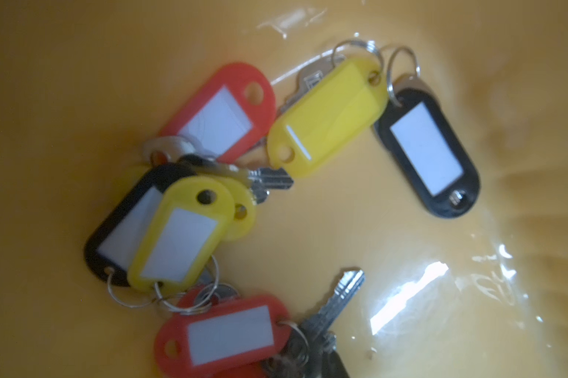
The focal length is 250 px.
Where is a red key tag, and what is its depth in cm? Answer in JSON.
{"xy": [225, 118], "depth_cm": 8.0}
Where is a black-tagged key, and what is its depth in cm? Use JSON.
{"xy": [115, 239], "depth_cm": 8.3}
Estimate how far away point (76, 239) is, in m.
0.08
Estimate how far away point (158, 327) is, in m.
0.09
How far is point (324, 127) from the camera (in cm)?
8.7
